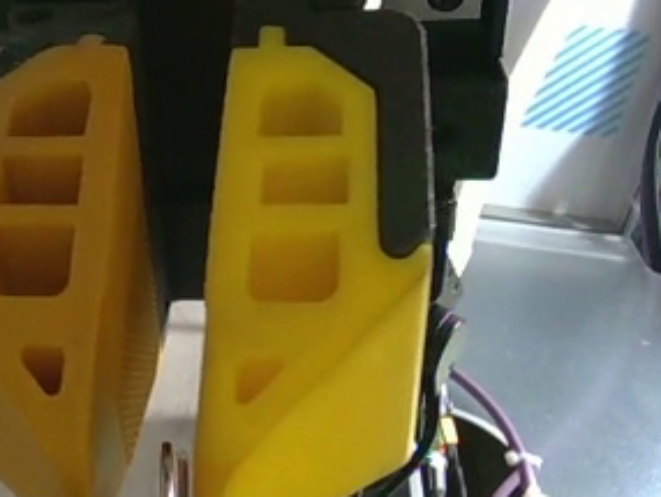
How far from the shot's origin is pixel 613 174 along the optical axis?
30.89 inches

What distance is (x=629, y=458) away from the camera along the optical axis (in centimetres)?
56.5

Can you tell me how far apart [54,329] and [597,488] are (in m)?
0.49

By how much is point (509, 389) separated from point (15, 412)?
529 mm

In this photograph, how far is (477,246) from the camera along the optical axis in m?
0.74

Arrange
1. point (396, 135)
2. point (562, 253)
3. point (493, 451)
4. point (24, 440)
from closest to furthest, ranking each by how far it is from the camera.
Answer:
point (24, 440) → point (396, 135) → point (493, 451) → point (562, 253)

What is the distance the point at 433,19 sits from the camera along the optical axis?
15.7 centimetres

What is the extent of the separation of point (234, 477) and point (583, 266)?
680mm

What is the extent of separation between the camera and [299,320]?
0.336ft

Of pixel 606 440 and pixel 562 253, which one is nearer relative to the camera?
pixel 606 440

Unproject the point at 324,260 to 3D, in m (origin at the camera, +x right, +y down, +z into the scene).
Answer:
(-0.001, 0.001, 0.111)

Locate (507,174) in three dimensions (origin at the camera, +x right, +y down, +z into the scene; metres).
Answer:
(0.142, -0.061, 0.786)

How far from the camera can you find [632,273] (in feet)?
2.44

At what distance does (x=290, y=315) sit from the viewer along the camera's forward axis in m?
0.10

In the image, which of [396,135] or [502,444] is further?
[502,444]

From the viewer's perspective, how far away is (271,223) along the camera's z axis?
0.357 feet

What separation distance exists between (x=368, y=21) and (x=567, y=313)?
58.3 centimetres
